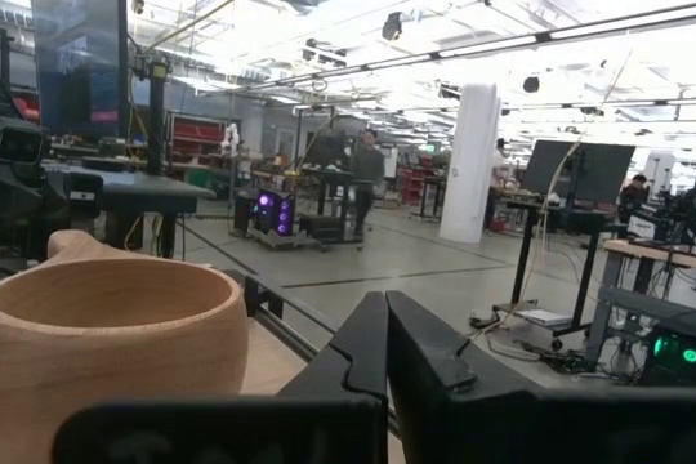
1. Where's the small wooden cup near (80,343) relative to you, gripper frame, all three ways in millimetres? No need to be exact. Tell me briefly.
About 84mm to the left, 14mm down and 1mm forward.
